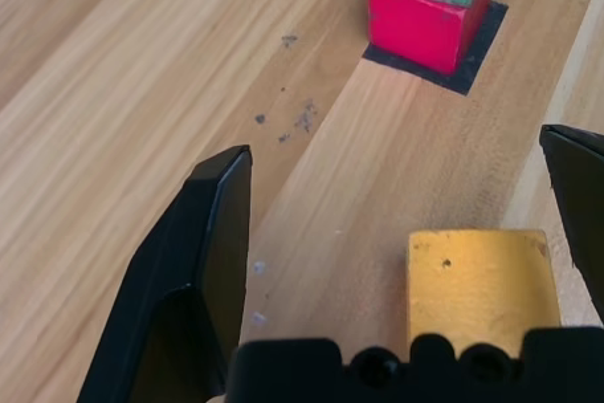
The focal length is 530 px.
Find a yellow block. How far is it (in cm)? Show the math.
Location: (480, 283)
Edge pixels: (408, 294), (555, 294)
Apparent size = 555 − 408 = 147 px
True size ≈ 4.0 cm
Distance from the camera = focal length × true size / apparent size = 530 × 4.0 / 147 = 14.4 cm
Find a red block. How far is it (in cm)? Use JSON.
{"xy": [420, 29], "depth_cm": 20.7}
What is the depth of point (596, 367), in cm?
5.8
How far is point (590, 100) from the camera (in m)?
0.212
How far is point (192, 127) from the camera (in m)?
0.223
